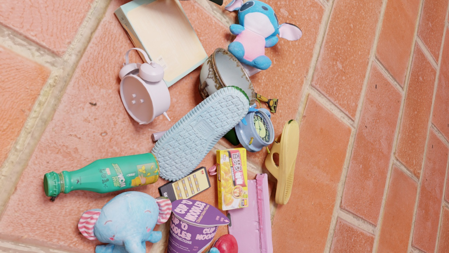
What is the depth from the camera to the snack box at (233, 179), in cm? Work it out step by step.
Opposite edges: (231, 148), (233, 209)
Real size parallel to the image plane ≈ 15.5 cm
Size in pixels = √((233 − 231)² + (209 − 148)²) = 61 px
Focal length ≈ 320 px
Depth = focal length × real size / size in pixels = 320 × 15.5 / 61 = 81.3 cm
